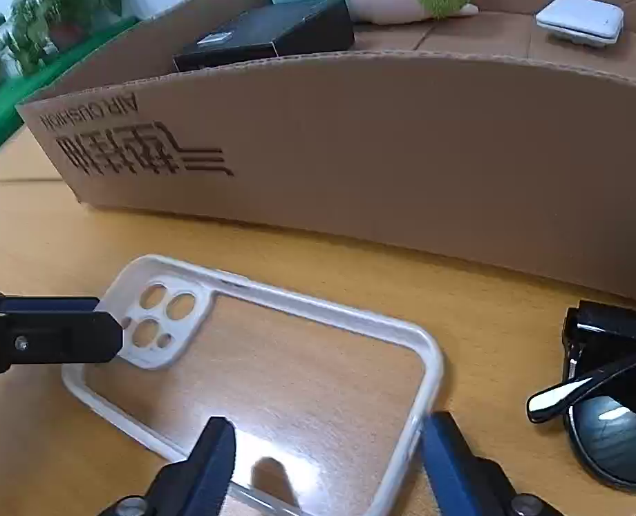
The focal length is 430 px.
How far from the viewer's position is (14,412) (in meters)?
0.165

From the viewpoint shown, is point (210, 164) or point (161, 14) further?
point (161, 14)

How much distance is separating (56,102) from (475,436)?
0.233m

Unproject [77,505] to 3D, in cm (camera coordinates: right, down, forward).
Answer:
(-9.6, 9.3, 12.6)

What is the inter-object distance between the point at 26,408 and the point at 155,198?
0.129 metres

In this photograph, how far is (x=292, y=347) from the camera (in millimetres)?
152

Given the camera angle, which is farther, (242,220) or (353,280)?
(242,220)

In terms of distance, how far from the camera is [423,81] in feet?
0.335

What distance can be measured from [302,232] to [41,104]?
0.160 metres

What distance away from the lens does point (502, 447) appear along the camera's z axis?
0.355 ft

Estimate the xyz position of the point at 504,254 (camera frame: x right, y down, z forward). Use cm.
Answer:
(6.5, -0.2, 13.9)

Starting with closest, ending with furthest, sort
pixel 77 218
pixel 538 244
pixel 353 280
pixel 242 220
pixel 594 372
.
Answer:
pixel 594 372
pixel 538 244
pixel 353 280
pixel 242 220
pixel 77 218

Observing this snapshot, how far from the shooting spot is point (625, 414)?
9.7 centimetres

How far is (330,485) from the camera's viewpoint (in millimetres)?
114

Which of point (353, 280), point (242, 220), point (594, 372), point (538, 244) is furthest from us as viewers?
point (242, 220)

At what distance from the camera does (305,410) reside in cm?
13.3

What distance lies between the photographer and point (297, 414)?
13.3cm

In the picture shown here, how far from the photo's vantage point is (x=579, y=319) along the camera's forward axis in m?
0.109

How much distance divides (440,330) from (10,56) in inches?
57.64

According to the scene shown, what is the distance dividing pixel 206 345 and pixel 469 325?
0.100 m

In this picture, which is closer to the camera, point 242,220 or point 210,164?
point 210,164

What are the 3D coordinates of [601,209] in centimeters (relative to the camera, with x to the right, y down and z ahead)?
(8.2, -1.7, 10.4)

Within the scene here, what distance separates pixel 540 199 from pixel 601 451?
77 mm
